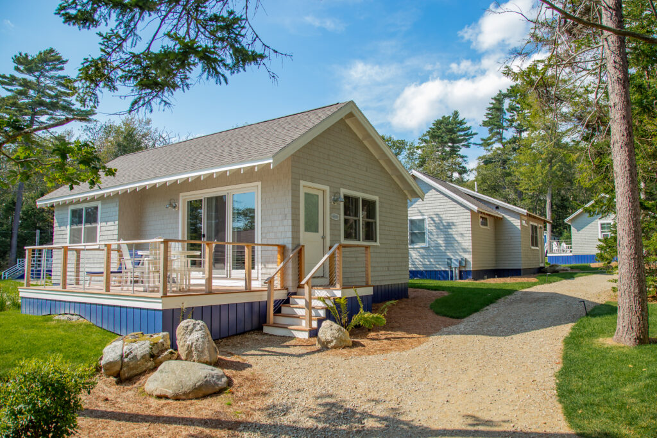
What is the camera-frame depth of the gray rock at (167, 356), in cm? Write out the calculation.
Edges: (154, 361), (177, 352)
True span across the view ≈ 35.2 cm
Apparent span = √((177 - 154)² + (361 - 352)²) = 25 px
Focal length ≈ 450 px
Distance from the camera = focal length × true span / apparent span = 450 × 35.2 / 25 = 633.6 cm
